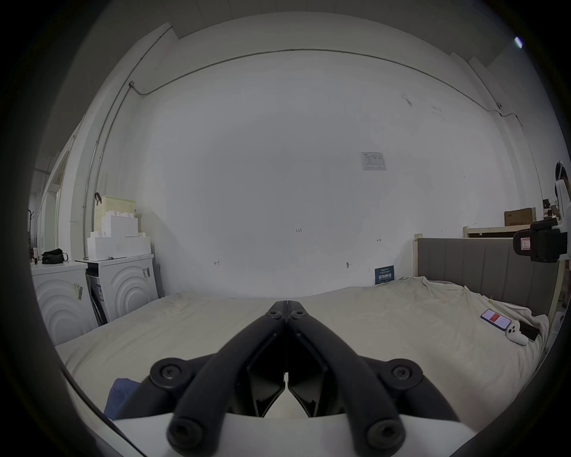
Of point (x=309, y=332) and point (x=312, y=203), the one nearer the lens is point (x=309, y=332).
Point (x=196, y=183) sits 124.8cm from the camera.
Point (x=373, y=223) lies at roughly 116.0cm from the camera.
